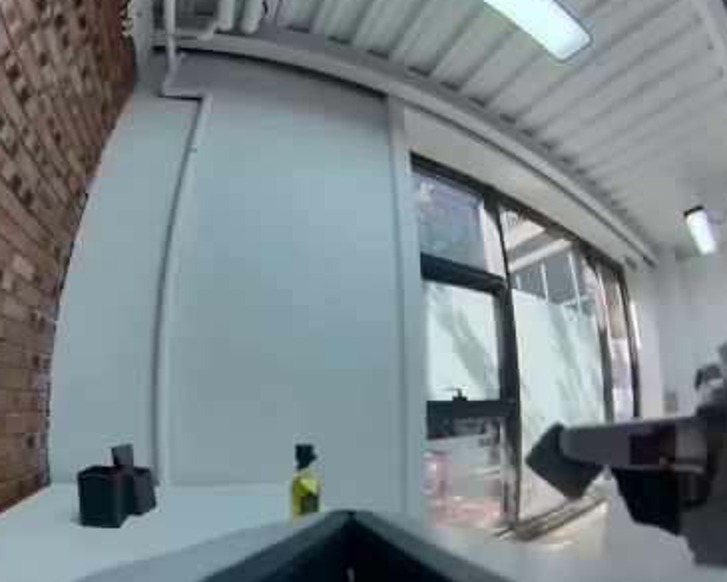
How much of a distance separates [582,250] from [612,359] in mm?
1120

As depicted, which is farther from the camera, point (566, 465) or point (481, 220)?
point (481, 220)

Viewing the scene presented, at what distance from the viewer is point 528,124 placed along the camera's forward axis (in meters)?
1.980

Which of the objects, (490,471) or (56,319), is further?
(490,471)

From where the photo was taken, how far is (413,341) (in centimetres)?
119.0

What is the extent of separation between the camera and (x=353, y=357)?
1.087 metres

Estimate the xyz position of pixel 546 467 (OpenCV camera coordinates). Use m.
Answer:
(0.152, 0.132, 0.194)

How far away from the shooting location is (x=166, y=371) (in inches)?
31.04

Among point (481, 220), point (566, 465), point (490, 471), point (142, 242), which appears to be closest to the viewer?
point (566, 465)

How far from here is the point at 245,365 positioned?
0.915 meters

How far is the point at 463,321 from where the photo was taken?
1.764m

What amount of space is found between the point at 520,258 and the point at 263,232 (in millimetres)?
1905

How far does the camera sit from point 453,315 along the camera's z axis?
1744 mm

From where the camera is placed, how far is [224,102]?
1248mm

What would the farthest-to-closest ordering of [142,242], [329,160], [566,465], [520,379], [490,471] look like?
[520,379]
[490,471]
[329,160]
[142,242]
[566,465]

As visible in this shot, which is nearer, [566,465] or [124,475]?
[566,465]

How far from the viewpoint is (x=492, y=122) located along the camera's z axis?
1882mm

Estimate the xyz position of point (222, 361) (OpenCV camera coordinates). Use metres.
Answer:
(-0.461, 0.218, 0.888)

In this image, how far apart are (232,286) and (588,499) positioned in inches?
122.00

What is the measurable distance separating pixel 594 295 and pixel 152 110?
11.860ft

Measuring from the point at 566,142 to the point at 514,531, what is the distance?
9.052 ft

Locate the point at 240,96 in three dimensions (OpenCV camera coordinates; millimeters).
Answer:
(-552, -950, 1295)

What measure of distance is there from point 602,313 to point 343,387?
290.4cm
